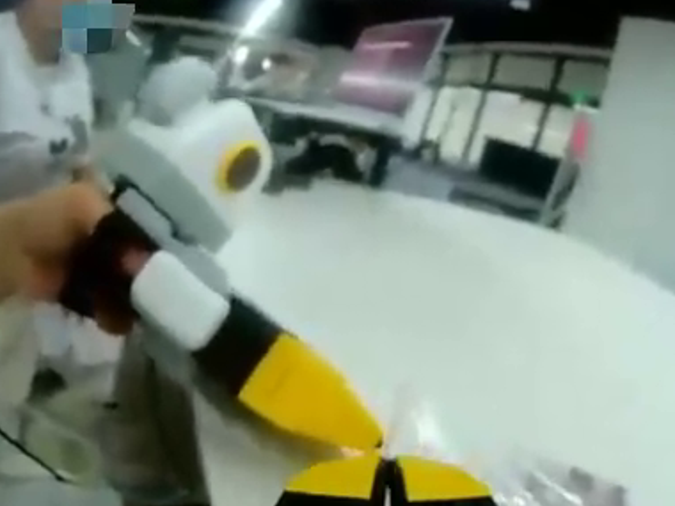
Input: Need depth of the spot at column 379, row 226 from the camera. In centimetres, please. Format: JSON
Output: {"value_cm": 51}
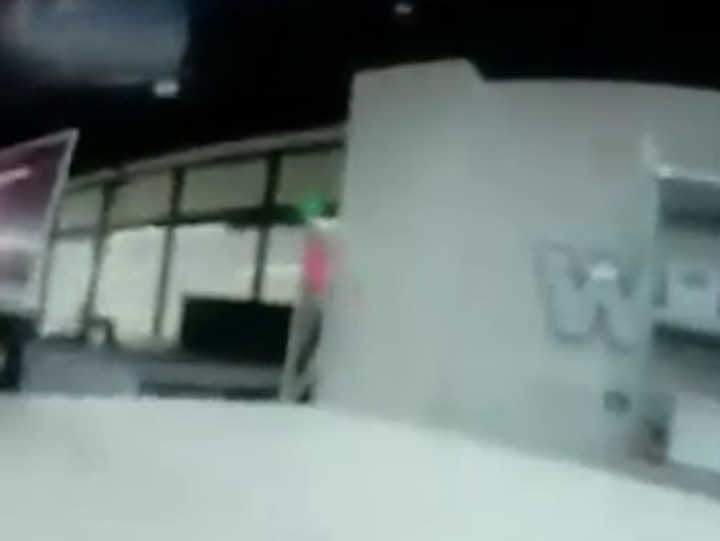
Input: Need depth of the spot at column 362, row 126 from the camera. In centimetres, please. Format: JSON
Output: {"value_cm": 334}
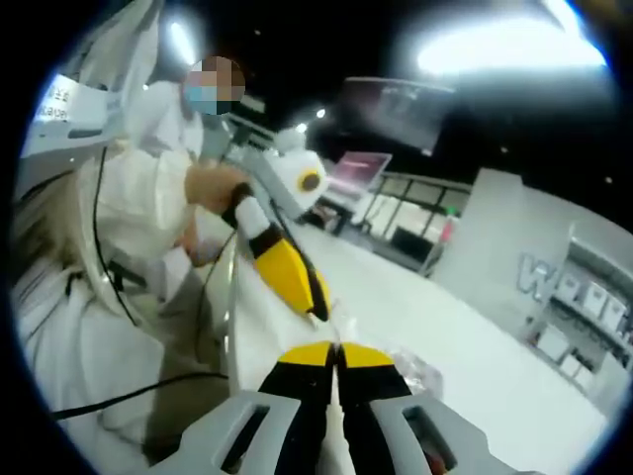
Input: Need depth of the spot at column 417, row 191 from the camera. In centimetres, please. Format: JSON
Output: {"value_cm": 406}
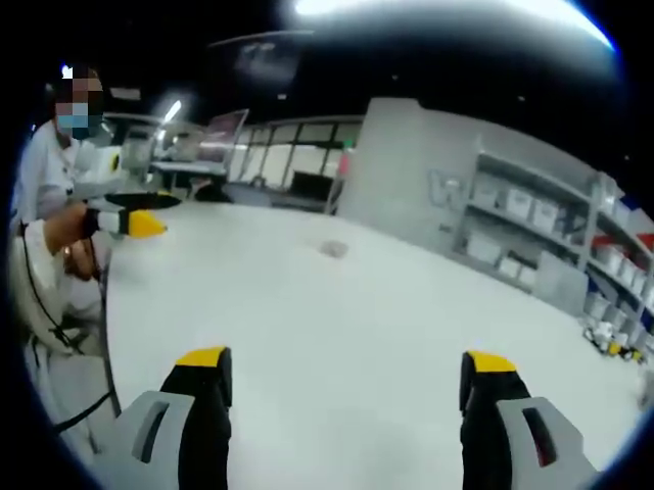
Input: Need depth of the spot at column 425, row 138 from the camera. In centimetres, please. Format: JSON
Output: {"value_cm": 240}
